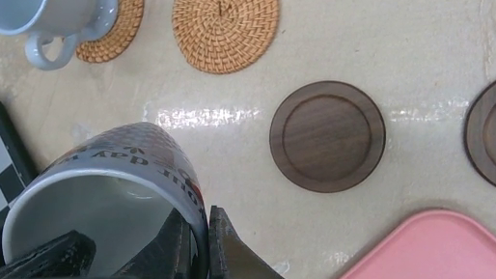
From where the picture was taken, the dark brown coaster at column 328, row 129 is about 303 mm away.
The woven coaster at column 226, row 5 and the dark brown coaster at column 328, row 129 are 137 mm apart.
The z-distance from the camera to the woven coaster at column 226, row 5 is 324 mm.
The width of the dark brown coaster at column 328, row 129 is 88 mm.
